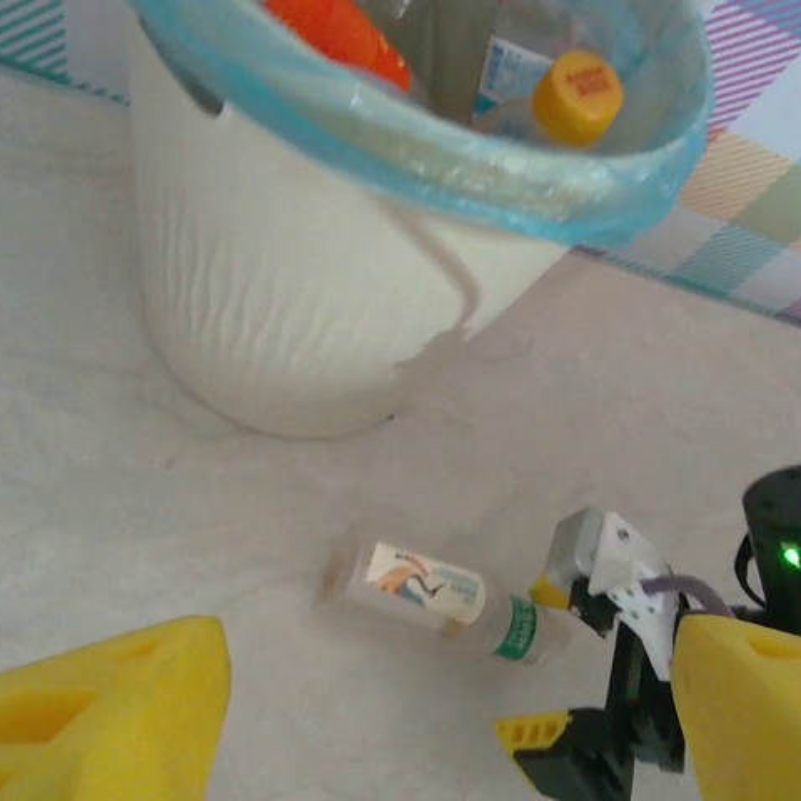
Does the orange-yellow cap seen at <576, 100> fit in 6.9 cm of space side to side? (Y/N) Y
